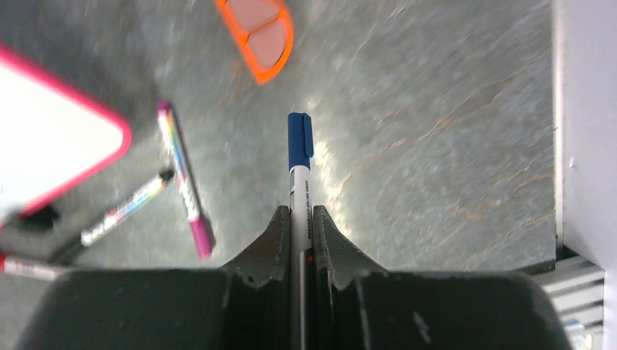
The estimated depth of the point at x=28, y=222 from the camera is 24.6 centimetres.
From the blue-capped marker at x=298, y=156 to the point at x=442, y=237 it is 21.8 centimetres.
The point at x=530, y=111 lies at a distance from the point at x=201, y=149 of about 29.1 centimetres.
Comparing the blue-capped marker at x=298, y=156 with the point at x=201, y=149, the object at greater depth is the point at x=201, y=149.
For the point at x=543, y=235 versus the point at x=530, y=111, closer to the camera is the point at x=530, y=111.
The range from the camera to the point at x=305, y=47 is 24.7 centimetres.
The point at x=442, y=237 sits 31.2 centimetres from the camera.
